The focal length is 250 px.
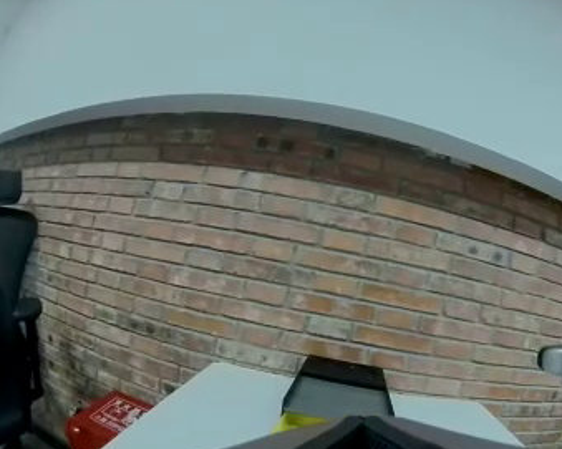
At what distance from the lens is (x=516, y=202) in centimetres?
54.9

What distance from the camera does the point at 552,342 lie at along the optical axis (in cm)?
42.3

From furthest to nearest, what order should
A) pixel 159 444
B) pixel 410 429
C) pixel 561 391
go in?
pixel 561 391, pixel 159 444, pixel 410 429

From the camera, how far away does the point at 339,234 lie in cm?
64.9

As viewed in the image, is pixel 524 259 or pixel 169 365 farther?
pixel 169 365

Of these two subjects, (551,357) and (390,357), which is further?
(390,357)

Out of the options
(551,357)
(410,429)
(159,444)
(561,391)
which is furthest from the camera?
(561,391)

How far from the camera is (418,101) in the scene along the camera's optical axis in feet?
1.745

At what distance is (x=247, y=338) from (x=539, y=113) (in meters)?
1.031

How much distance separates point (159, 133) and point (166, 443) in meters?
0.842

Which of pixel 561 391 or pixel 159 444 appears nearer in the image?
pixel 159 444

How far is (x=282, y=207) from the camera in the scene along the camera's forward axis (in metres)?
0.697

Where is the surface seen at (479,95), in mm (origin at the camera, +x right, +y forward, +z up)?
(463, 505, 368)

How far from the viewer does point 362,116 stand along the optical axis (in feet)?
1.891

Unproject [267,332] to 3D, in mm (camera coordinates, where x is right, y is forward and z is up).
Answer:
(-46, 642, -283)

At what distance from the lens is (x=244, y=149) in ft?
2.481

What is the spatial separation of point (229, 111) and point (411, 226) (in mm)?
589

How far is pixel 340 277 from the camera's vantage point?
62.6cm

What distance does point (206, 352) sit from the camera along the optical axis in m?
0.672

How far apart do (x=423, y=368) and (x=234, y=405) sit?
0.501 meters

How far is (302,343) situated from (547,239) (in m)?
0.828

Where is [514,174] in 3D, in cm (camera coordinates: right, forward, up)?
(60.3, 50.5, 18.2)

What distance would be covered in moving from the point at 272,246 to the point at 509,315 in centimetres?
72.1
